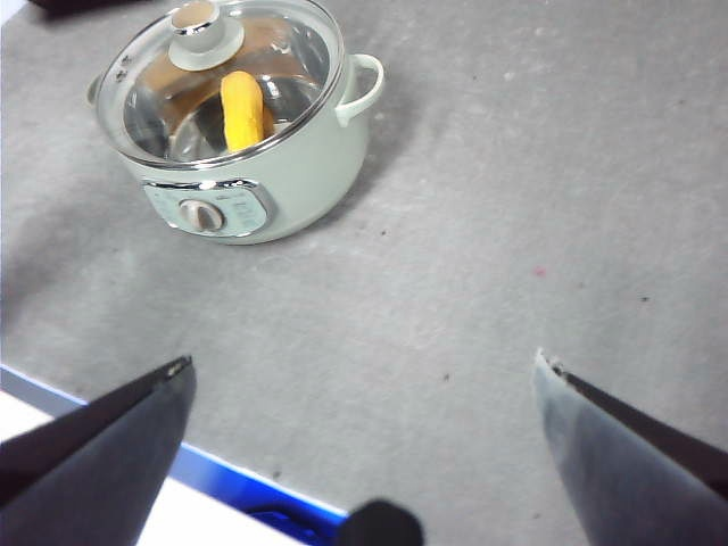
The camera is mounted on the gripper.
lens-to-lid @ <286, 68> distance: 57.3 centimetres
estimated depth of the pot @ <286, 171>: 45.9 centimetres
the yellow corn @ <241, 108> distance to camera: 53.4 centimetres
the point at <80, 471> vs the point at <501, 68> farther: the point at <501, 68>
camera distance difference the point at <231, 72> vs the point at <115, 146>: 9.6 centimetres
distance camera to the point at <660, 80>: 56.9 centimetres
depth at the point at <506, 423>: 41.7 centimetres
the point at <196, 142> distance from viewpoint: 58.5 centimetres
